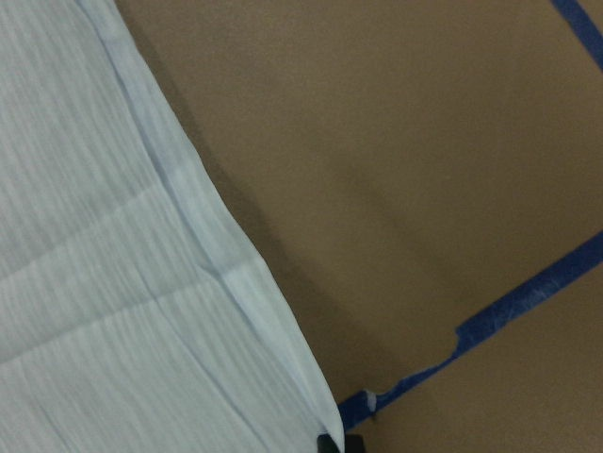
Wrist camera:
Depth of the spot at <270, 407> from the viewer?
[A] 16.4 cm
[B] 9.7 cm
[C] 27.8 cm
[A] 16.4 cm
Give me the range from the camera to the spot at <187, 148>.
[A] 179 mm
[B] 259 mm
[A] 179 mm
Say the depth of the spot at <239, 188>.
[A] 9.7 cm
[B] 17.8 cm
[B] 17.8 cm
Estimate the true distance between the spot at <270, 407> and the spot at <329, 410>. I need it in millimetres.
22 mm.
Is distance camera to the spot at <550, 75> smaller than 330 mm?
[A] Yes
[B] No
[A] Yes
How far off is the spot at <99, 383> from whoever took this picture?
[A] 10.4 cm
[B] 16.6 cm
[B] 16.6 cm
